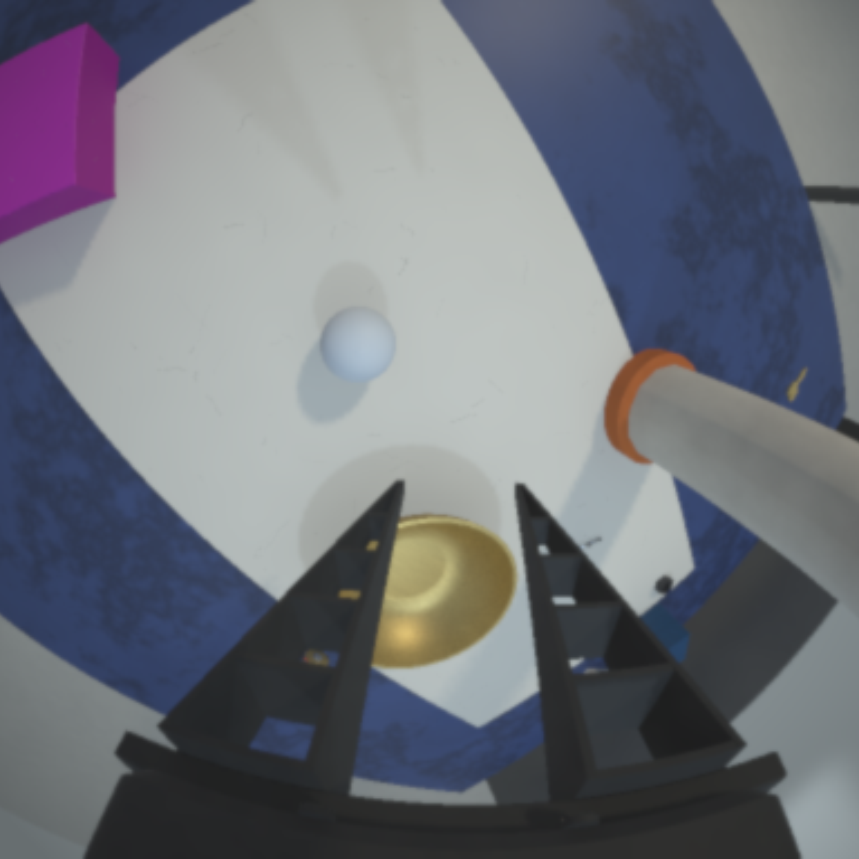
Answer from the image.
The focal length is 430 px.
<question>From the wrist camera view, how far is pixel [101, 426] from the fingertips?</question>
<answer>22.3 centimeters</answer>
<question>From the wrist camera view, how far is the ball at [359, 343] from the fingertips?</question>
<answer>9.5 centimeters</answer>
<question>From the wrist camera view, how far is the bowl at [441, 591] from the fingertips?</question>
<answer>20.4 centimeters</answer>
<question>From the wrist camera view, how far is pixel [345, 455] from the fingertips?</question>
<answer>13.6 centimeters</answer>
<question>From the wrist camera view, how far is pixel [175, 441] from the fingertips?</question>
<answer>18.5 centimeters</answer>
